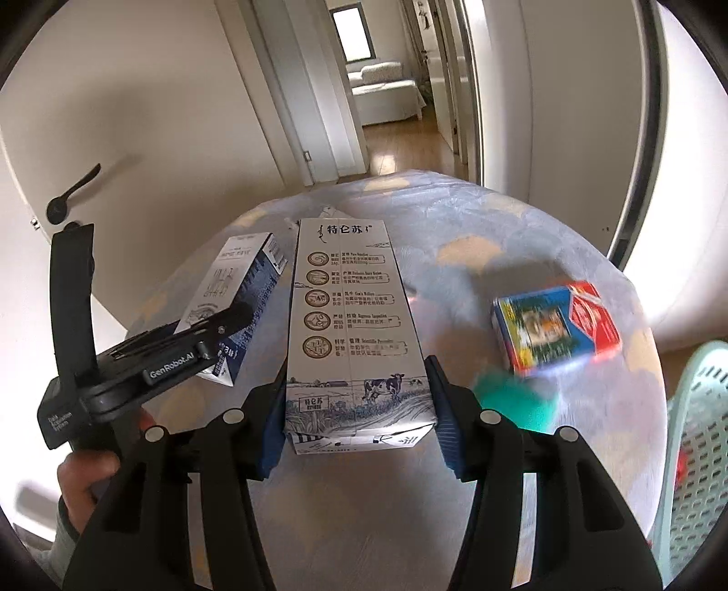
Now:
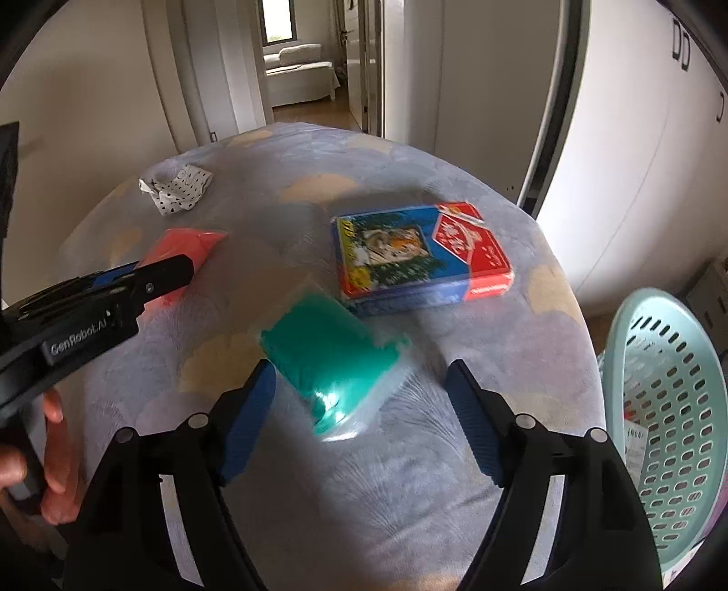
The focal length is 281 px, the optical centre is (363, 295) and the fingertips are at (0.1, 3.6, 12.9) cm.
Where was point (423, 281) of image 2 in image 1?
[567, 356]
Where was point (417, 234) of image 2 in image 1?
[559, 316]
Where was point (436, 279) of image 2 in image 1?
[574, 354]
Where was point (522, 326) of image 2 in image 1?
[621, 382]
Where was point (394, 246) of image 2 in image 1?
[545, 328]
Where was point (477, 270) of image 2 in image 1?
[600, 344]
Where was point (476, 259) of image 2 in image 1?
[598, 335]
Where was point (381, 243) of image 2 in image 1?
[535, 325]
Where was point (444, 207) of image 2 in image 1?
[573, 288]
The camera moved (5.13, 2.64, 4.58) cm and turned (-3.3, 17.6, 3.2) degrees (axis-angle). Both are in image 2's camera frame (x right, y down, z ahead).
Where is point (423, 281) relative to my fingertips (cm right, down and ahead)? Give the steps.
Same point in image 1: (567, 356)
Lens distortion: too large to triangulate
Depth ≈ 12.4 cm
Right of the camera = (x − centre x) × depth / focal length = (423 − 363) × 12.4 / 281 = 2.6 cm
Down from the camera = (y − centre y) × depth / focal length = (281 − 295) × 12.4 / 281 = -0.6 cm
Offset = (right, down, depth) − fingertips = (2.6, -0.6, 12.4) − (0.1, 3.6, 12.9) = (2.5, -4.2, -0.5) cm
Would closing now pinch that exact spot? no
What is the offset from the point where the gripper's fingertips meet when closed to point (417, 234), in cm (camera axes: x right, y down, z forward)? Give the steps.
Same point in image 1: (559, 316)
Lens distortion: large, but it has little effect on this depth
With the camera's turn undone = (559, 316) rotated by (3.3, -17.6, -3.2) degrees = (451, 291)
Disparity in y = 291 − 234 = 57 px
Pixels from centre = 291 − 295 = -4 px
Depth = (focal length × move down − pixels from centre × move ahead) / disparity = (281 × 2.64 − (-4) × 4.58) / 57 = (741.84 − (-18.32)) / 57 = 760.16 / 57 = 13.3 cm
Right of the camera = (x − centre x) × depth / focal length = (417 − 363) × 13.3 / 281 = 2.6 cm
Down from the camera = (y − centre y) × depth / focal length = (234 − 295) × 13.3 / 281 = -2.9 cm
Offset = (right, down, depth) − fingertips = (2.6, -2.9, 13.3) − (0.1, 3.6, 12.9) = (2.5, -6.5, 0.4) cm
Would closing now pinch that exact spot? no
